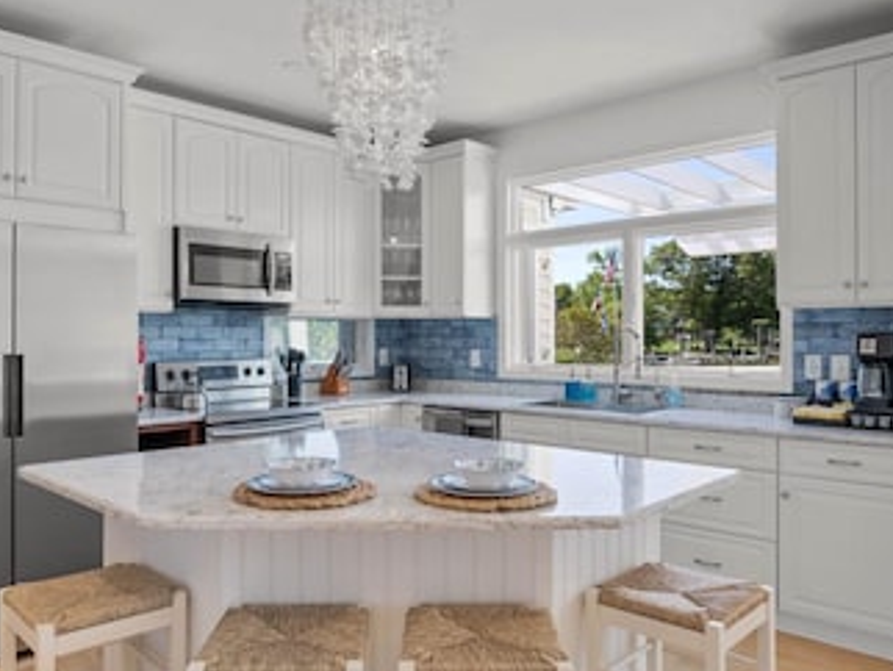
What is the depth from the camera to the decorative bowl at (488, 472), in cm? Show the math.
Edge pixels: (454, 474), (522, 474)
Real size parallel to the image plane ≈ 17.2 cm
Size in the image = 522 − 454 = 68 px
Focal length ≈ 800 px
Distance = focal length × real size ÷ size in the image = 800 × 17.2 ÷ 68 = 202.4 cm
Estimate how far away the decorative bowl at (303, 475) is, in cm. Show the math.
Edge pixels: (260, 479), (347, 479)
Real size parallel to the image plane ≈ 21.9 cm
Size in the image = 347 − 260 = 87 px
Distance = focal length × real size ÷ size in the image = 800 × 21.9 ÷ 87 = 201.4 cm
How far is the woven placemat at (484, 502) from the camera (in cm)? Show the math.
Edge pixels: (414, 499), (557, 498)
Real size parallel to the image plane ≈ 33.7 cm
Size in the image = √((557 − 414)² + (499 − 498)²) = 143 px
Distance = focal length × real size ÷ size in the image = 800 × 33.7 ÷ 143 = 188.5 cm
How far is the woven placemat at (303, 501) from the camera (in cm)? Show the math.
Edge pixels: (232, 499), (374, 494)
Real size parallel to the image plane ≈ 33.4 cm
Size in the image = √((374 − 232)² + (499 − 494)²) = 142 px
Distance = focal length × real size ÷ size in the image = 800 × 33.4 ÷ 142 = 188.2 cm
